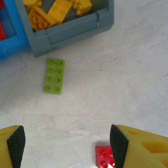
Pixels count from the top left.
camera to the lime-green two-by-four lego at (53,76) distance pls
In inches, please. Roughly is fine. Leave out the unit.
11

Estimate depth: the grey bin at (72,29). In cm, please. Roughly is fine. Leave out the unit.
25

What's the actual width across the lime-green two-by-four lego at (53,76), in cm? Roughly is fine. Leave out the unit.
3

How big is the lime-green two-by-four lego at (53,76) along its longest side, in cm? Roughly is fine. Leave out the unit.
6

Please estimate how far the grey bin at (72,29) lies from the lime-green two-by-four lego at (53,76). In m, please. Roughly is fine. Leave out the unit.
0.09

